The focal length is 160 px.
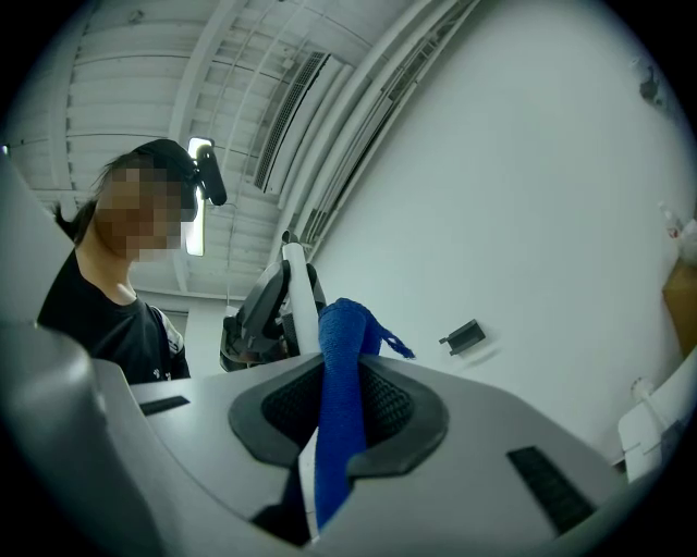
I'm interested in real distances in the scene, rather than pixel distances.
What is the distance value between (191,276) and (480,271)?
3.24 meters

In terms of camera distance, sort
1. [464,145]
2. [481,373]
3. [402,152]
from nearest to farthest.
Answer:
1. [481,373]
2. [464,145]
3. [402,152]

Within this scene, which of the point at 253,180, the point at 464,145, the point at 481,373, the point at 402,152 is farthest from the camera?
the point at 253,180

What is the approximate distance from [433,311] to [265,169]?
1.68 meters

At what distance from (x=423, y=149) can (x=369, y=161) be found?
0.59 meters

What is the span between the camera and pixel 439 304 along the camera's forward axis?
2.609ft

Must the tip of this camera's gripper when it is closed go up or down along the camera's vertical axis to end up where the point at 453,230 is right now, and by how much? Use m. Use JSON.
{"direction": "up", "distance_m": 0.286}

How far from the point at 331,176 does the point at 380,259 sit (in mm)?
930

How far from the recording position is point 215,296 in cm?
220.2

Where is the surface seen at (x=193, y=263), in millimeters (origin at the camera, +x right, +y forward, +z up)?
(-2126, 1826, 140)

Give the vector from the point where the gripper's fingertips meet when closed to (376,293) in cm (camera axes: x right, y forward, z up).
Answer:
(23.7, 107.5, -8.9)

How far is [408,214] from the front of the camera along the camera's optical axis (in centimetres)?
101.3

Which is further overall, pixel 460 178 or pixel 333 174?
pixel 333 174

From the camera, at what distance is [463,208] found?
28.46 inches

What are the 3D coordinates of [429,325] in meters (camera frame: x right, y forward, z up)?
(0.466, 0.821, -0.286)

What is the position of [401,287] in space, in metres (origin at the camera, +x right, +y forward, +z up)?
(0.360, 1.012, -0.089)

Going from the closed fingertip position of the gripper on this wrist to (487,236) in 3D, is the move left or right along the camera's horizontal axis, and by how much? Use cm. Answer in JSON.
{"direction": "right", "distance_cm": 68.0}

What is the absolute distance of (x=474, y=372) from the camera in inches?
23.03

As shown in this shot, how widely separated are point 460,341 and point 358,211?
1258mm

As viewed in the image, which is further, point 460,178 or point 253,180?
point 253,180

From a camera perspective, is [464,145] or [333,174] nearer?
[464,145]

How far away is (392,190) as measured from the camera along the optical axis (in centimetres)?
114.1

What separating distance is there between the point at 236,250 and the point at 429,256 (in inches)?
87.96

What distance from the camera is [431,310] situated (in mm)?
825

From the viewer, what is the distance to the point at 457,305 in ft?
2.34

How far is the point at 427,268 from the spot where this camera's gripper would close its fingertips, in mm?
911

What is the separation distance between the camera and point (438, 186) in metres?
0.84
